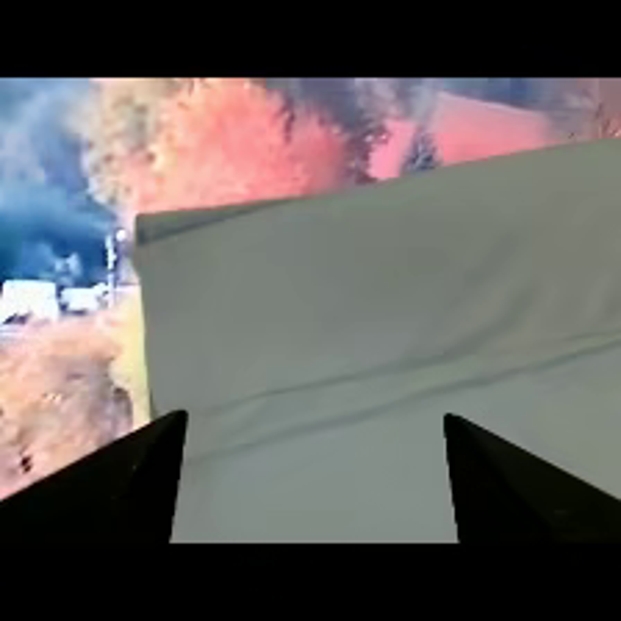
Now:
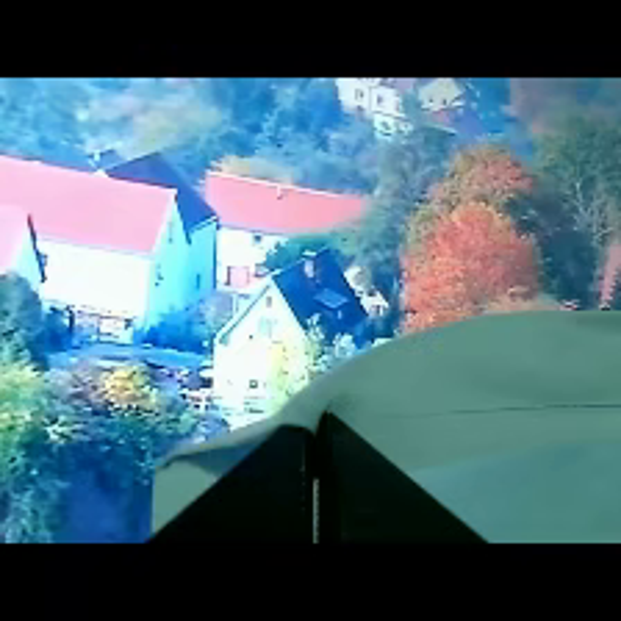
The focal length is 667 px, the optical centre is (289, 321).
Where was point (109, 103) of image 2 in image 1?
out of view
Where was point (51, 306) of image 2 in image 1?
out of view
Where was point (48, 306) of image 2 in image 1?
out of view
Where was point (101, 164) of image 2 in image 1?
out of view
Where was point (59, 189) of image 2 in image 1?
out of view
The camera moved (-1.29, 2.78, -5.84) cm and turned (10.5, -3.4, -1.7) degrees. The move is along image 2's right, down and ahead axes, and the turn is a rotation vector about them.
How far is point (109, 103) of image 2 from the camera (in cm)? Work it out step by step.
In image 1: out of view, so can't triangulate
Depth ≈ 31.0 cm
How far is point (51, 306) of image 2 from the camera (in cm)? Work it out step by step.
In image 1: out of view, so can't triangulate
Depth ≈ 29.1 cm
